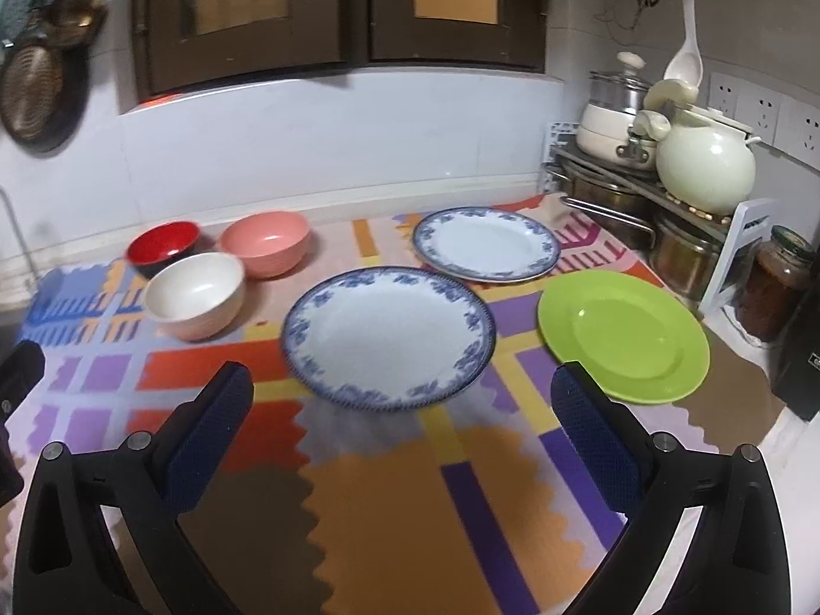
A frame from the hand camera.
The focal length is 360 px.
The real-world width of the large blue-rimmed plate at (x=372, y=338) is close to 21.5 cm.
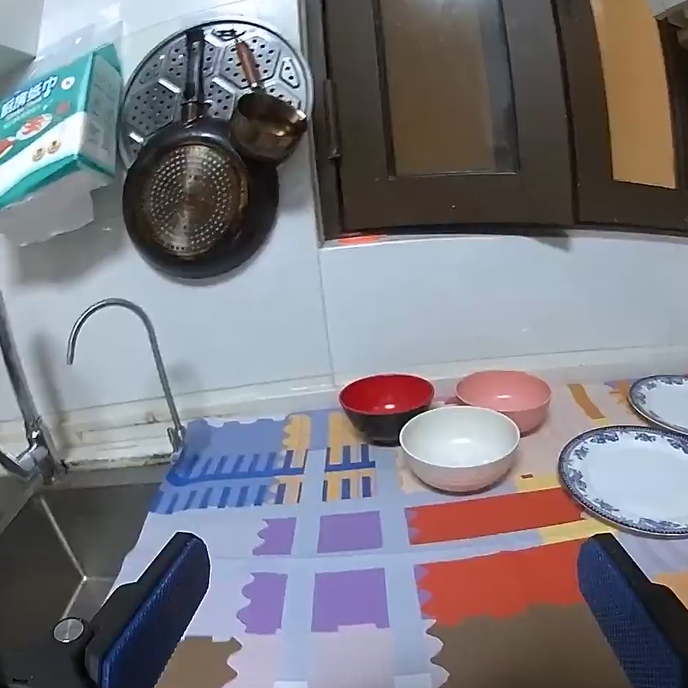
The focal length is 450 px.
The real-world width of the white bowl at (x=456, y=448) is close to 12.5 cm.
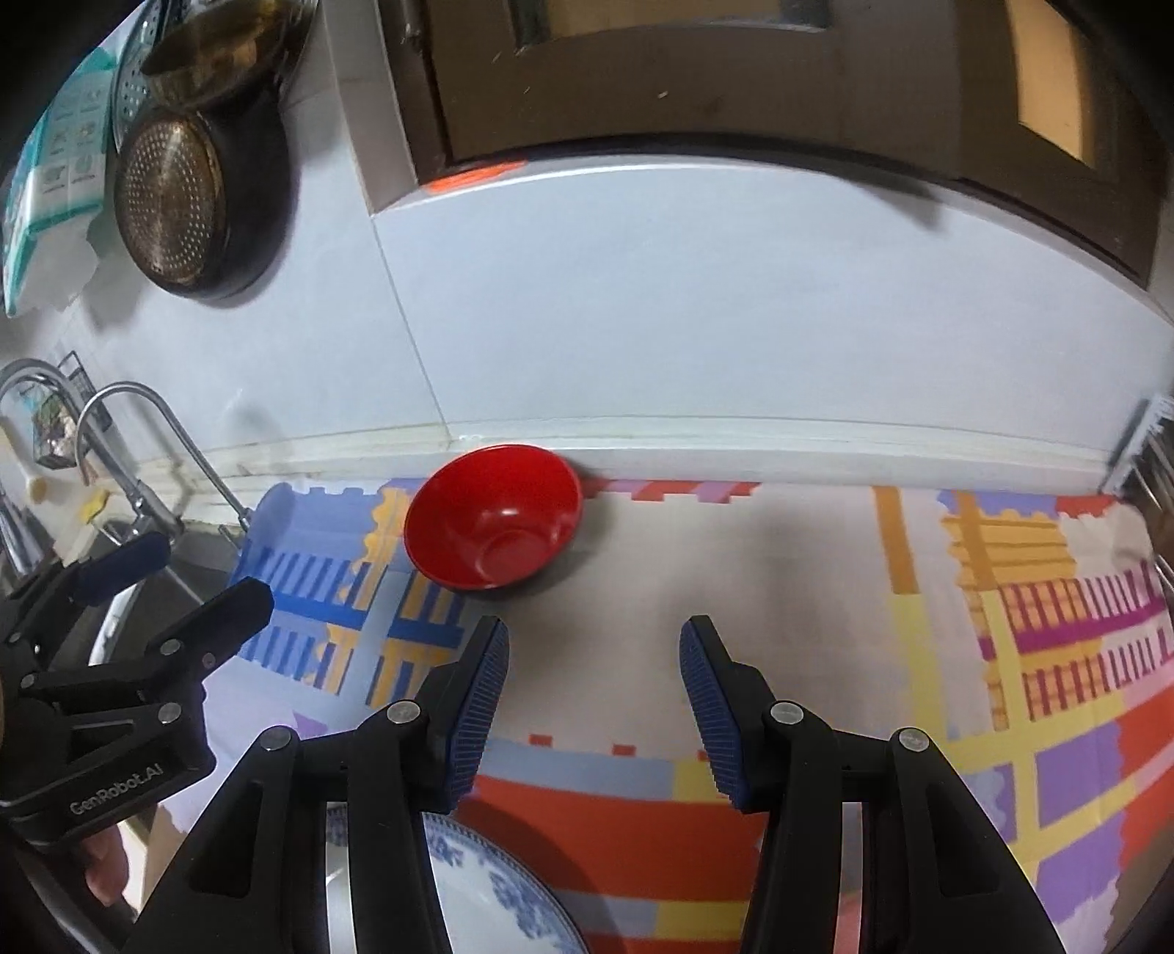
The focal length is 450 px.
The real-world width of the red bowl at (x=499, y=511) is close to 12.2 cm.
